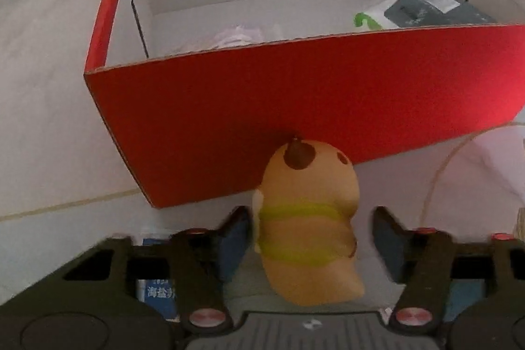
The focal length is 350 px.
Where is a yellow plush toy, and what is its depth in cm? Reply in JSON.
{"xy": [305, 201], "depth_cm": 13.3}
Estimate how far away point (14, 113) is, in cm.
21.4
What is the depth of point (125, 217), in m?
0.181
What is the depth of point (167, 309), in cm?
14.0
